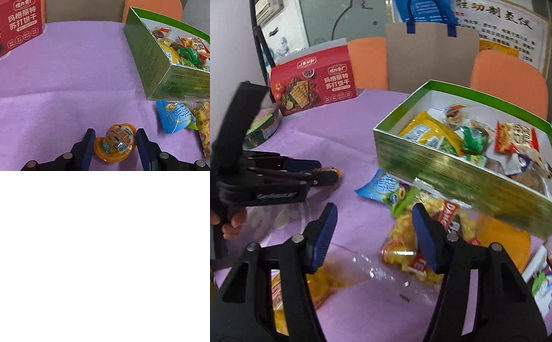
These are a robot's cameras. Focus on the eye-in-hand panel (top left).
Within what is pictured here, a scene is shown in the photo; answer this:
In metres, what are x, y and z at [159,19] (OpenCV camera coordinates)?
(0.131, -0.168, 0.263)

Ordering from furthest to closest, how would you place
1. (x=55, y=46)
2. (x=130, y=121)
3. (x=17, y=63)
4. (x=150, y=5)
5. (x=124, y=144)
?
(x=150, y=5) → (x=55, y=46) → (x=17, y=63) → (x=130, y=121) → (x=124, y=144)

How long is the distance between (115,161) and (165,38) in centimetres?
25.3

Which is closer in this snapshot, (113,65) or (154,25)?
(113,65)

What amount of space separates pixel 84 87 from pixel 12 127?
0.357ft

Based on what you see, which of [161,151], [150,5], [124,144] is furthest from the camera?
[150,5]

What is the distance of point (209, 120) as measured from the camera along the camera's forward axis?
12.3 centimetres

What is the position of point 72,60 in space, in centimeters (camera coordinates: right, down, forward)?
(-5.3, -4.0, 19.6)

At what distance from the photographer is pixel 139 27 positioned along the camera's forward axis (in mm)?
188

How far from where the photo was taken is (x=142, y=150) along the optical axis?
8.8 cm

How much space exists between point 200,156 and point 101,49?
0.774 feet

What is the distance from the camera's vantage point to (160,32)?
0.769 feet

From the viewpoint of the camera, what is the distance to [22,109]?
132 millimetres

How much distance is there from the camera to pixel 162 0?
0.490m

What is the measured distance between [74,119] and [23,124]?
0.213ft

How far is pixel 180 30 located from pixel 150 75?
238 mm

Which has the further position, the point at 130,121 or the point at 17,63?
the point at 17,63

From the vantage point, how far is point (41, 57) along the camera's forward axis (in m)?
0.196

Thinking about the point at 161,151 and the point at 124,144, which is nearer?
the point at 161,151

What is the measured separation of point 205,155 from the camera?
11.1 cm

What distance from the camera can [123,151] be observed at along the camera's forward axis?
0.100 m

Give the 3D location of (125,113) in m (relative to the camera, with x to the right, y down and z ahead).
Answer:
(0.024, 0.033, 0.147)

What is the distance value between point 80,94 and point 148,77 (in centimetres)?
9.3
